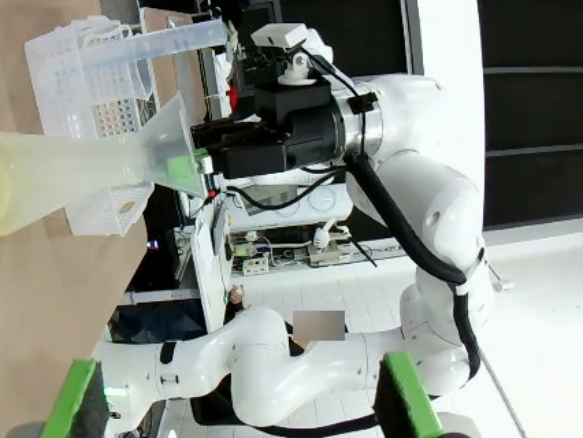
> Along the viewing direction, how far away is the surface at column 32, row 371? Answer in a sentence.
From the look of it, the surface at column 32, row 371 is 0.46 m from the camera.
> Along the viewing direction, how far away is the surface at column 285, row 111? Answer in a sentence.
From the look of it, the surface at column 285, row 111 is 0.46 m from the camera.
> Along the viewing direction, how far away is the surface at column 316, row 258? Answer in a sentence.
From the look of it, the surface at column 316, row 258 is 5.18 m from the camera.
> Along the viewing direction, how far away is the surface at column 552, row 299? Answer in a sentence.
From the look of it, the surface at column 552, row 299 is 4.29 m from the camera.
